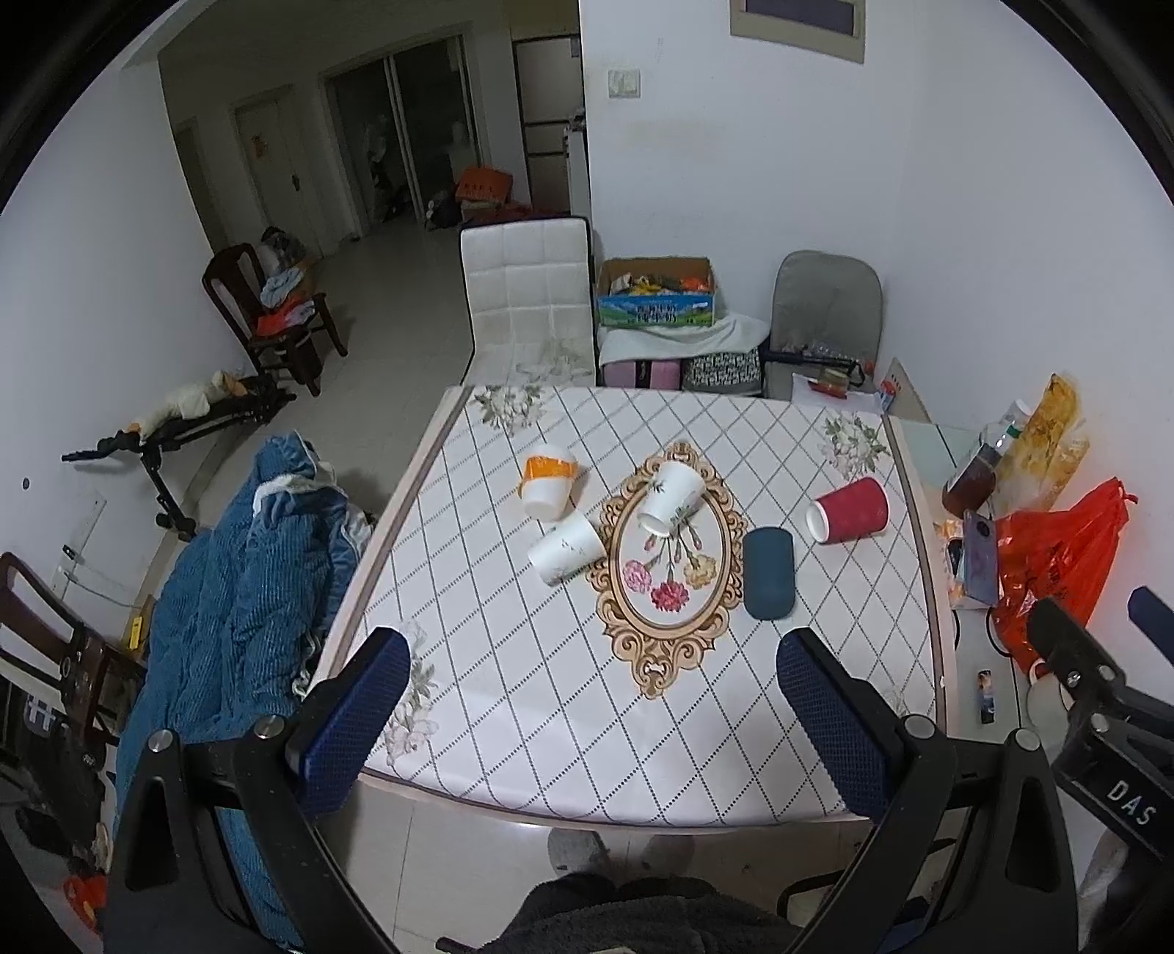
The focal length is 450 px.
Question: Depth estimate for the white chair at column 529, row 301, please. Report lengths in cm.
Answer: 128.5 cm.

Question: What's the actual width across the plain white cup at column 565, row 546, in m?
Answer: Maybe 0.063 m.

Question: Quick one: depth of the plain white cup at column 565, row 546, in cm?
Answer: 55.1 cm, roughly.

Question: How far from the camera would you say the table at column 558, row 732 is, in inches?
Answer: About 18.4 in from the camera.

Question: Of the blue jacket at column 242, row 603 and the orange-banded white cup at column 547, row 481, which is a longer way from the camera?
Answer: The blue jacket, by depth.

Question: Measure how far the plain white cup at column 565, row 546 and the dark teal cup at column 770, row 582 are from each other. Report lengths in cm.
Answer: Best guess: 25.4 cm.

